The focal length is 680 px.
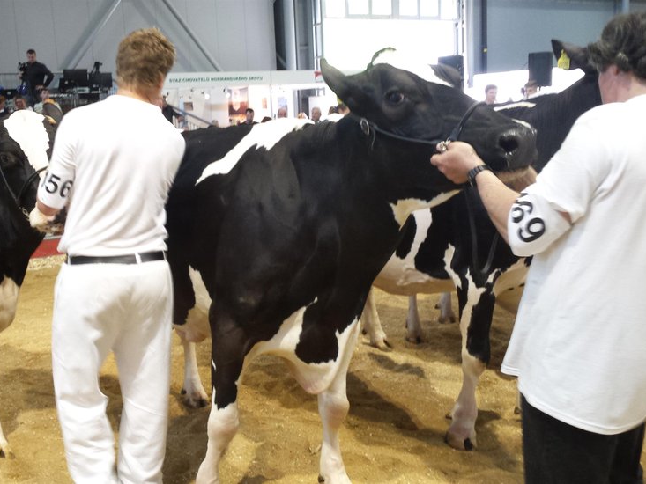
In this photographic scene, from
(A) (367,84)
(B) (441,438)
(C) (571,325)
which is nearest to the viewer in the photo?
(C) (571,325)

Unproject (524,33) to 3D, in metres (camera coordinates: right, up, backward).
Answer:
(6.39, 6.62, -22.15)

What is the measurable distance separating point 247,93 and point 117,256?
1291cm

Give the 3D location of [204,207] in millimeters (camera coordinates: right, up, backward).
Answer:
(-539, 158, -3074)

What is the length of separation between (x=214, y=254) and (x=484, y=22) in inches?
796

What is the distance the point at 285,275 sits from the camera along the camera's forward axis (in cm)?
282

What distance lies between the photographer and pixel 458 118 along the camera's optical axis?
249 centimetres

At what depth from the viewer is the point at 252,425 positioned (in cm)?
397

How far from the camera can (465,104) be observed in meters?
2.54

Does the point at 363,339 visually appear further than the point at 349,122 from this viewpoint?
Yes

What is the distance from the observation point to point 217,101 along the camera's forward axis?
14.5 metres

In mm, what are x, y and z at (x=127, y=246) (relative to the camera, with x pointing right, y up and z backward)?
(-713, -18, -2459)

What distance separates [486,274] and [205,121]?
1109 centimetres

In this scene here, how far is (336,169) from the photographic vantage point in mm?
2824

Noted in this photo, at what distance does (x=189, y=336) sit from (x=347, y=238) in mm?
1278

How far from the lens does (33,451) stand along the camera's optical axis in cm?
363

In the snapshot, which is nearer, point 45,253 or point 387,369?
point 387,369

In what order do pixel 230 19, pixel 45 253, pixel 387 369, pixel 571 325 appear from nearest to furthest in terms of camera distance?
pixel 571 325 → pixel 387 369 → pixel 45 253 → pixel 230 19

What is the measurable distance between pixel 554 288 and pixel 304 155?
1433mm

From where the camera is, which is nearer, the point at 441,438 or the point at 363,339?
the point at 441,438

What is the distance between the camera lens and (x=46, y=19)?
1572 centimetres

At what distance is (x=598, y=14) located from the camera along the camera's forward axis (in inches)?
932

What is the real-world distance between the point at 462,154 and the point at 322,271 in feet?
3.12
